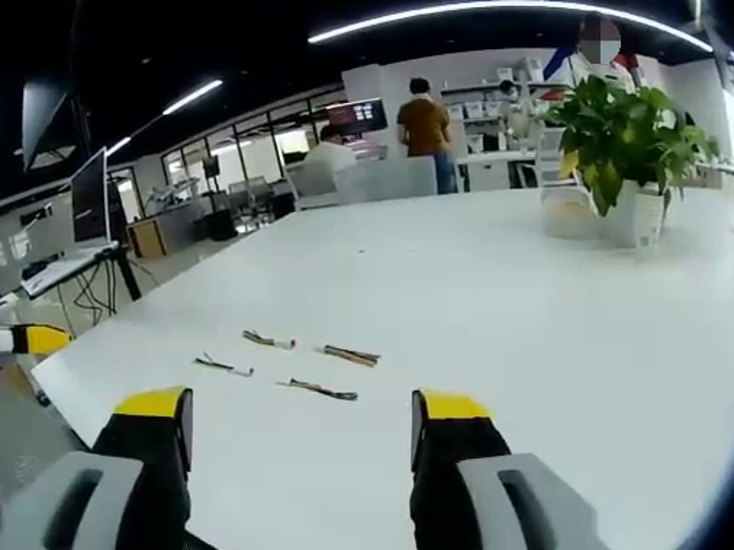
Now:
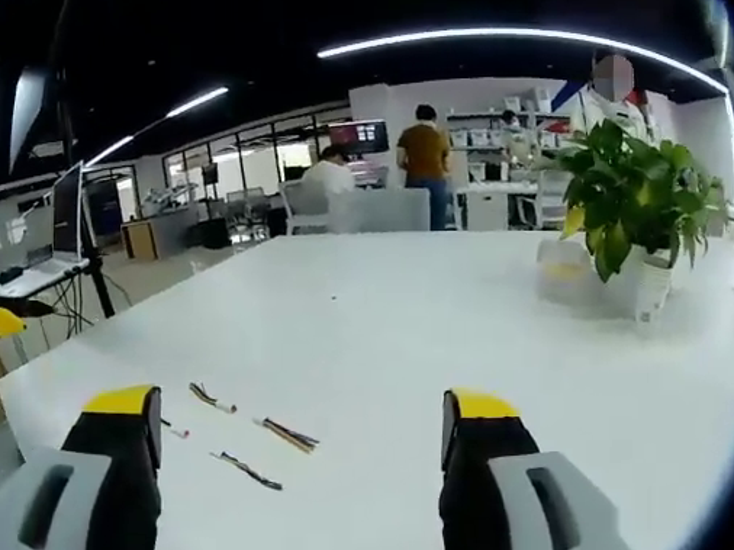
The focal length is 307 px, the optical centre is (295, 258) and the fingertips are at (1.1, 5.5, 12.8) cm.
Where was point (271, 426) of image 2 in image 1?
[333, 351]
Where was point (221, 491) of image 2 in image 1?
[292, 413]
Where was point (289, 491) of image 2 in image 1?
[362, 401]
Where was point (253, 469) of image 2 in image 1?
[324, 387]
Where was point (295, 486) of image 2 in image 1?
[366, 396]
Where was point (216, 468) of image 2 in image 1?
[285, 393]
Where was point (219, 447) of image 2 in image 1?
[286, 376]
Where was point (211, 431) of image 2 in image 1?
[274, 365]
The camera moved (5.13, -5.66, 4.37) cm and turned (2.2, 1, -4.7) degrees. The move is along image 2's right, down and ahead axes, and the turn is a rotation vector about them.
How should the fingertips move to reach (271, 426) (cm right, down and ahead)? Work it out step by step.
Match in image 1: (333, 351)
Lens distortion: too large to triangulate
Depth ≈ 29.5 cm
Right of the camera ≈ -2.6 cm
Down from the camera ≈ 18.1 cm
Offset = (right, down, depth) − fingertips = (-2.6, 18.1, 29.5) − (1.1, 5.5, 12.8) = (-3.7, 12.6, 16.7) cm
Would closing now pinch that exact spot? no
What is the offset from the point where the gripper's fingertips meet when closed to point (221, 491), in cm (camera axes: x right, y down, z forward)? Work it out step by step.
Match in image 1: (292, 413)
Lens distortion: too large to triangulate
Depth ≈ 21.3 cm
Right of the camera ≈ -6.8 cm
Down from the camera ≈ 21.1 cm
Offset = (right, down, depth) − fingertips = (-6.8, 21.1, 21.3) − (1.1, 5.5, 12.8) = (-7.9, 15.6, 8.5) cm
Would closing now pinch that exact spot? no
